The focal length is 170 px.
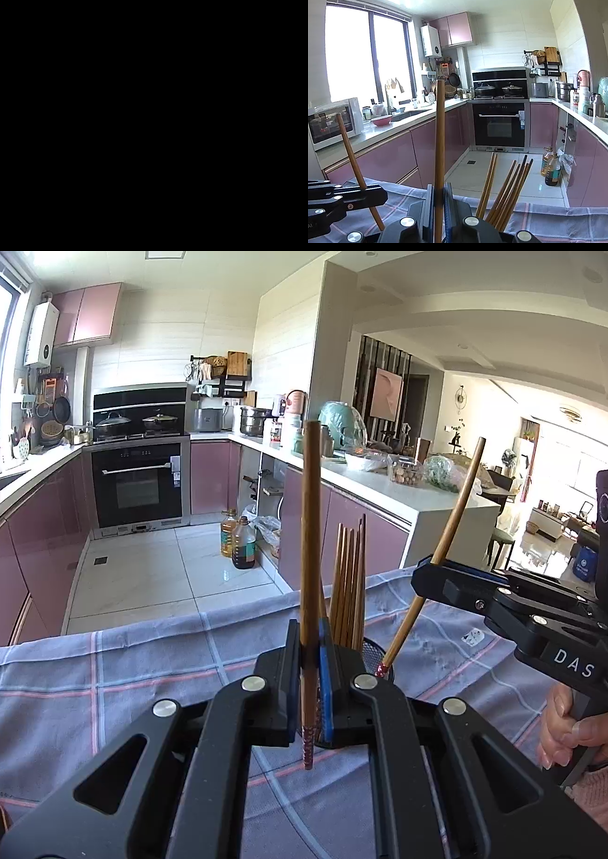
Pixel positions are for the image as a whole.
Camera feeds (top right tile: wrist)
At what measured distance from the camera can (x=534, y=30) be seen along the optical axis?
2.409m

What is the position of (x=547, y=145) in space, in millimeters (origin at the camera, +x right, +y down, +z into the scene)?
(1317, 307, 2242)

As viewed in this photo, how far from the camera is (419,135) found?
137.2 cm

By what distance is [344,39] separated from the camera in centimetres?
133.0

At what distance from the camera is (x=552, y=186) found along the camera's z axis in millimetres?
1527

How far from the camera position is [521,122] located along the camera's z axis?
7.577ft

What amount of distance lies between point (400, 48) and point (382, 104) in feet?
3.740

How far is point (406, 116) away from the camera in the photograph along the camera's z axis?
5.778 feet

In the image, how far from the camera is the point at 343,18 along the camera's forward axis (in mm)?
1277

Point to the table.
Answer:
(589, 232)

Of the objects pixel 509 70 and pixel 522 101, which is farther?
pixel 509 70

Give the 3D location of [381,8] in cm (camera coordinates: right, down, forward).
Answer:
(-90.2, -151.8, 169.2)

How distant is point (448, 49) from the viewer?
9.592 ft

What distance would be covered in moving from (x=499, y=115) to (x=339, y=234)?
232.5 cm

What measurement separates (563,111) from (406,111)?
1.771 meters

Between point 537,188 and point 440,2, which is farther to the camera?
point 440,2

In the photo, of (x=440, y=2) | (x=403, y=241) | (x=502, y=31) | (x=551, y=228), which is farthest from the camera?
(x=502, y=31)

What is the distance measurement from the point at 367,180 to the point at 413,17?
260.1 cm
